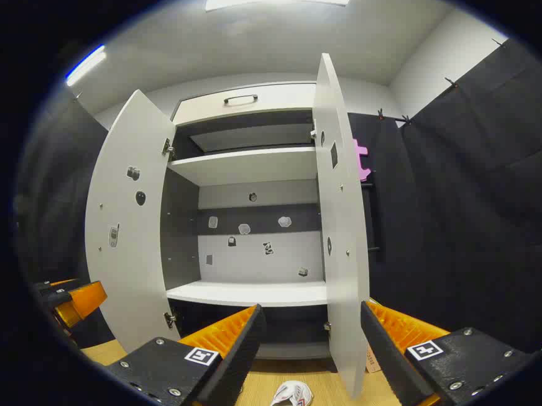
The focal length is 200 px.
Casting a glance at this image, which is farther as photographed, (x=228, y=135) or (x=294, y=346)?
(x=228, y=135)

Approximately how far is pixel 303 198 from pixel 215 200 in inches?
14.75

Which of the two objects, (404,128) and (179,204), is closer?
(179,204)

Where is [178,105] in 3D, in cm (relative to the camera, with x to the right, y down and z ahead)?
(-38.9, -43.5, 63.6)

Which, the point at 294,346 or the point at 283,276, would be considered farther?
the point at 283,276

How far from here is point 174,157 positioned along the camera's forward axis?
2.042ft

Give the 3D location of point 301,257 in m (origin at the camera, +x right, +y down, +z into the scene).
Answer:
(0.114, 0.246, 0.749)

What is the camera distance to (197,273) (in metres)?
0.754

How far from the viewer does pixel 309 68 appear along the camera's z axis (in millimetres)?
1753

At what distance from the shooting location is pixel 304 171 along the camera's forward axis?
72.8 centimetres

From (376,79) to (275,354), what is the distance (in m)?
2.896

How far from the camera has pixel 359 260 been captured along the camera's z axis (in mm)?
205

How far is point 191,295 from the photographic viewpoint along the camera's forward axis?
51.1 centimetres

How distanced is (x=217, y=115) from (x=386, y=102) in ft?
6.626

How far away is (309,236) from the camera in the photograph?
2.508 ft

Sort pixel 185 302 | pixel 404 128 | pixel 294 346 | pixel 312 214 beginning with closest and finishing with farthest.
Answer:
pixel 294 346
pixel 185 302
pixel 312 214
pixel 404 128

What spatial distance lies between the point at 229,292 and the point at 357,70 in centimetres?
260.8

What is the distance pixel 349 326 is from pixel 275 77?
7.806ft

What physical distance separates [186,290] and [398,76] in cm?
278.1

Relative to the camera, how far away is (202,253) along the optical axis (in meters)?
0.805

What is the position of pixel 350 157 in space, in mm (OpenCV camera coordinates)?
(104, -71, 245)

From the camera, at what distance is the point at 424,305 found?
2.232ft

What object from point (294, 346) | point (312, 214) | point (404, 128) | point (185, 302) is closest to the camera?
point (294, 346)
